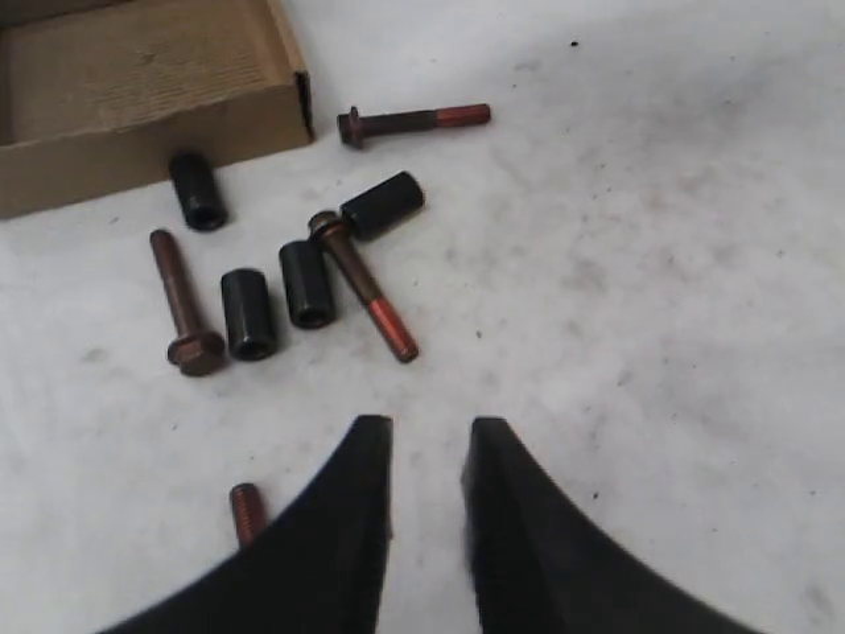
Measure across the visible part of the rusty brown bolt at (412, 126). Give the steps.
Physical span ≈ 6.9 cm
Endpoints: (340, 128), (481, 125)
Apparent span = √((481 - 340)² + (128 - 125)²) = 141 px
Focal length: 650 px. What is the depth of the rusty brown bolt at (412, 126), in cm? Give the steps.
Depth = focal length · physical span / apparent span = 650 · 6.9 / 141 = 31.8 cm
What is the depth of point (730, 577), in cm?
20.4
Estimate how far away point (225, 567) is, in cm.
7.0
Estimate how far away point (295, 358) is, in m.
0.249
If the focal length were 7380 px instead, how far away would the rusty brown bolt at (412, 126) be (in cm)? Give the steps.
Depth = focal length · physical span / apparent span = 7380 · 6.9 / 141 = 361.1 cm
